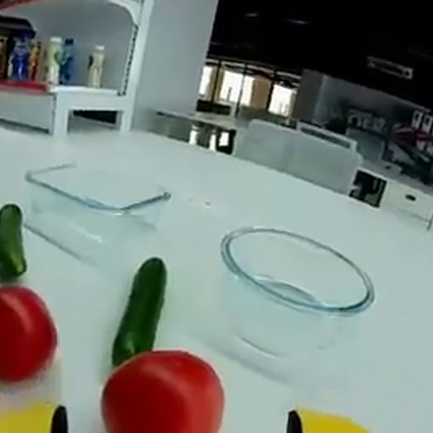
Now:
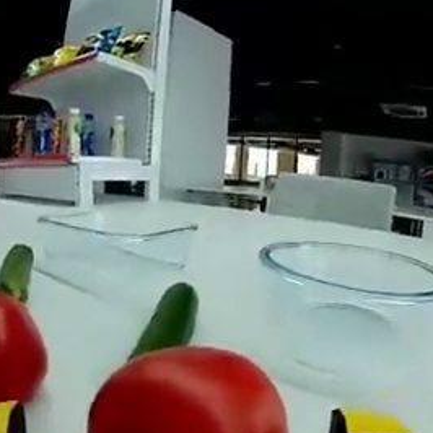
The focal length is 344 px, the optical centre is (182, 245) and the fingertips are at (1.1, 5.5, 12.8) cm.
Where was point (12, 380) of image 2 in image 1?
[34, 356]
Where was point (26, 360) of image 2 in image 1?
[44, 341]
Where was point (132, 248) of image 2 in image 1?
[111, 216]
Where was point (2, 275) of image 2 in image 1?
out of view
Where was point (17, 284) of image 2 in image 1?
[16, 254]
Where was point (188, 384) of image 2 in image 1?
[168, 384]
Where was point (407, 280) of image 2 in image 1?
[339, 287]
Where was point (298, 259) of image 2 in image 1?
[253, 252]
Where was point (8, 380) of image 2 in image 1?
[33, 357]
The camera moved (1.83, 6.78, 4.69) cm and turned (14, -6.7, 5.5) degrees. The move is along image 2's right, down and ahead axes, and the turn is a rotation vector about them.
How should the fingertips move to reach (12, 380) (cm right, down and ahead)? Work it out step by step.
Same point in image 1: (34, 356)
Lens distortion: large, but it has little effect on this depth
Without the rotation = (34, 356) rotated by (-14, 6.7, -5.5) degrees = (81, 465)
Disparity in y = 465 - 380 = 85 px
Pixels from centre = 465 - 245 = 220 px
Depth = (focal length * move down - pixels from centre * move ahead) / disparity = (344 * 6.78 - 220 * 4.69) / 85 = (2332.32 - 1031.8) / 85 = 1300.52 / 85 = 15.3 cm
Right of the camera ≈ -8.8 cm
Down from the camera ≈ 7.0 cm
From the fingertips = (right, down, depth) - fingertips = (-8.8, 7.0, 15.3) - (1.1, 5.5, 12.8) = (-9.9, 1.5, 2.5) cm
Would the fingertips close on that exact spot? no
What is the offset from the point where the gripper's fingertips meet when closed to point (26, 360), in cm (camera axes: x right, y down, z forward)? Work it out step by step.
Same point in image 1: (44, 341)
Lens distortion: large, but it has little effect on this depth
Without the rotation = (44, 341) rotated by (-14, 6.7, -5.5) degrees = (91, 447)
Disparity in y = 447 - 360 = 87 px
Pixels from centre = 447 - 245 = 202 px
Depth = (focal length * move down - pixels from centre * move ahead) / disparity = (344 * 6.78 - 202 * 4.69) / 87 = (2332.32 - 947.38) / 87 = 1384.94 / 87 = 15.9 cm
Right of the camera ≈ -8.1 cm
Down from the camera ≈ 6.0 cm
From the fingertips = (right, down, depth) - fingertips = (-8.1, 6.0, 15.9) - (1.1, 5.5, 12.8) = (-9.2, 0.5, 3.1) cm
Would the fingertips close on that exact spot? no
